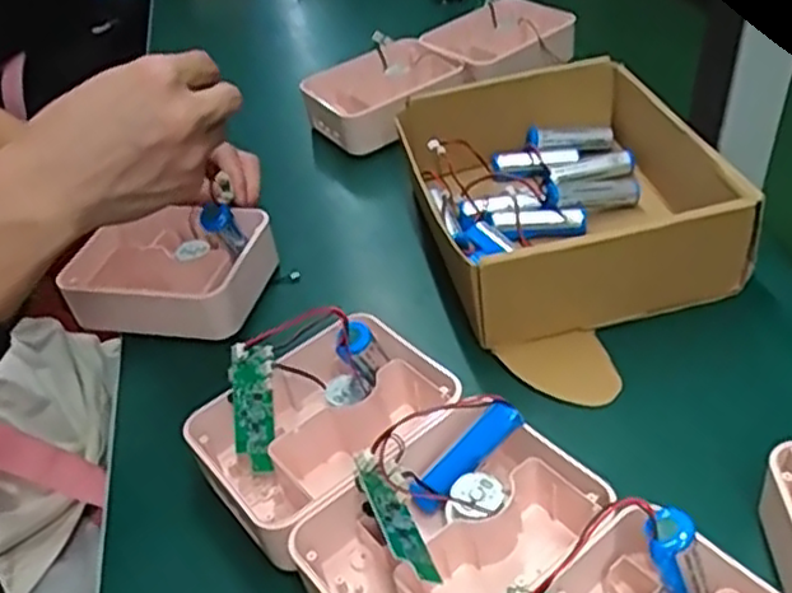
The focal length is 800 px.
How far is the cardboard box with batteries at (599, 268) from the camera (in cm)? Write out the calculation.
Endpoints: (397, 121), (623, 385)
Actual span ≈ 24.3 cm
Span in the image = √((623 - 397)² + (385 - 121)²) = 348 px
Depth = focal length · actual span / span in the image = 800 · 24.3 / 348 = 55.9 cm
